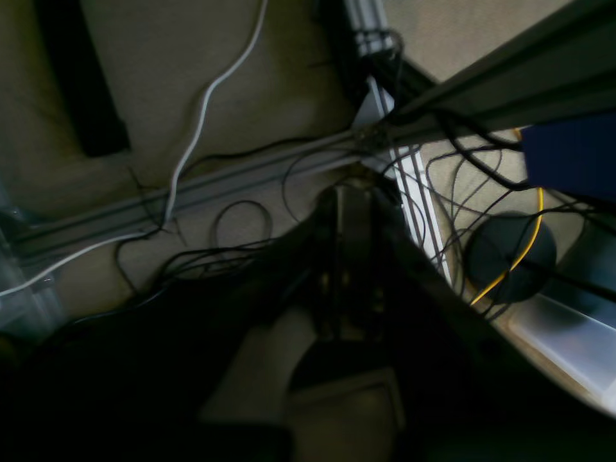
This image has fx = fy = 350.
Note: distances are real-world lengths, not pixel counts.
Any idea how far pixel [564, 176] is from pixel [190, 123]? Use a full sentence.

The real-world distance between pixel [564, 176] and pixel [190, 123] is approximately 678 mm.

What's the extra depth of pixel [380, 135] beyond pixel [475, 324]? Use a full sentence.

In this image, pixel [380, 135] is behind pixel [475, 324] by roughly 604 mm.

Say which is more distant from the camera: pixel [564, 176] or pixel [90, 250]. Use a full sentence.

Of pixel [564, 176] and pixel [90, 250], the one farther from the camera is pixel [90, 250].

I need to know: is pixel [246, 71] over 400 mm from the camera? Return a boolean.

true

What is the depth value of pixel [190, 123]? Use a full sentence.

Seen from the camera, pixel [190, 123] lies at a depth of 720 mm.

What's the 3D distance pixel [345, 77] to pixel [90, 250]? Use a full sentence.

The segment joining pixel [345, 77] and pixel [90, 250] has a length of 631 mm.

